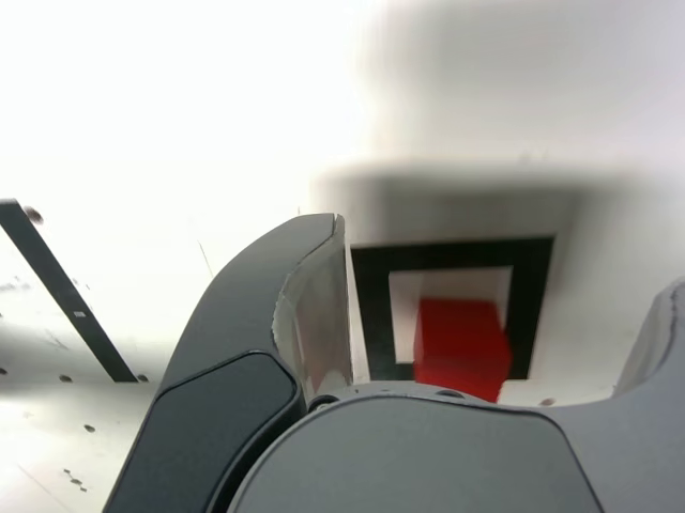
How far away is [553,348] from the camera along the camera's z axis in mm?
237

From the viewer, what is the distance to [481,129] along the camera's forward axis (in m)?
0.17

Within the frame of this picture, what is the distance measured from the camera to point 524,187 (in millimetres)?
182

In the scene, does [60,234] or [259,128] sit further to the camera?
[60,234]

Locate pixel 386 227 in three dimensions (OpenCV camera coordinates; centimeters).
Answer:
(2.3, -1.4, 20.2)

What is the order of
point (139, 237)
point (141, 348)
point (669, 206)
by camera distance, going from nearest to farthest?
point (669, 206)
point (139, 237)
point (141, 348)

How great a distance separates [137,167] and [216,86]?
0.06 m

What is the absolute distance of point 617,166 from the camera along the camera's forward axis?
6.80 inches

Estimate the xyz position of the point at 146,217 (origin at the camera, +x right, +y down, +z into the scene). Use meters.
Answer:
(-0.099, -0.020, 0.214)

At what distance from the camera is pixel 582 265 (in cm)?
20.2

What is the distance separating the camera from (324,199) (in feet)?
0.65

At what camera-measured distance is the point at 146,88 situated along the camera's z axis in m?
0.17

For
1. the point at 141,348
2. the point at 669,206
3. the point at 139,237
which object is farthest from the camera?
the point at 141,348

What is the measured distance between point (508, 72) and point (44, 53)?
187mm

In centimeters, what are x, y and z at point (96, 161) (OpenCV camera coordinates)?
(-11.6, -4.6, 19.8)

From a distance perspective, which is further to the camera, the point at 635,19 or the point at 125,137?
the point at 125,137

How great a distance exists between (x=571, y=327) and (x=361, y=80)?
172 mm

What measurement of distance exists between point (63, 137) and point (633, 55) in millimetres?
238

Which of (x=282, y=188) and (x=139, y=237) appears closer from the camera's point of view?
(x=282, y=188)

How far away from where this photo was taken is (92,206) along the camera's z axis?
0.21 m

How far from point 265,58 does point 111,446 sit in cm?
35.9

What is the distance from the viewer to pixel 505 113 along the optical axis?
6.52 inches

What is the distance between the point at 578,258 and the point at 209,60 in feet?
0.62
